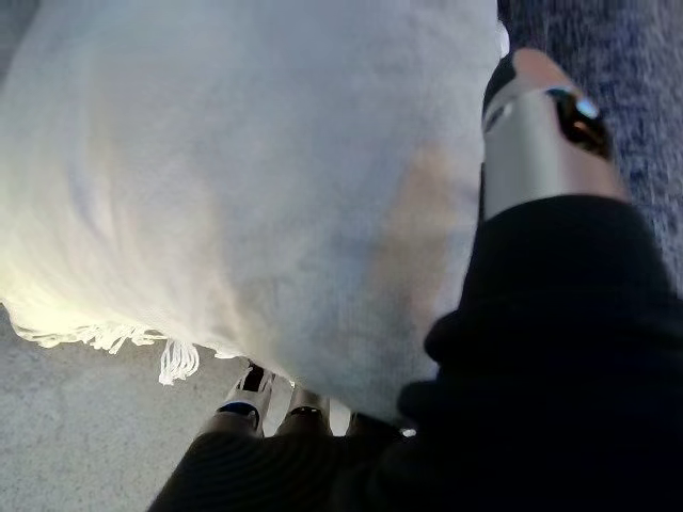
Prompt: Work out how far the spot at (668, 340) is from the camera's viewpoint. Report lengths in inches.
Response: 1.5 in

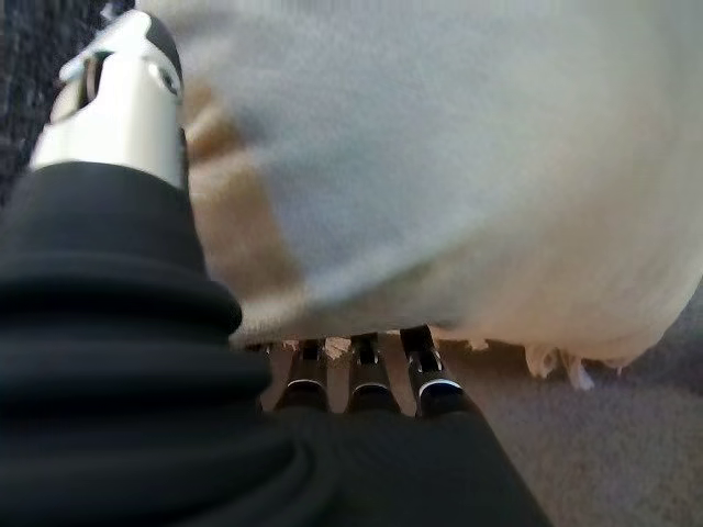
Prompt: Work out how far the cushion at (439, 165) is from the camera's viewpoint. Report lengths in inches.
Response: 4.0 in

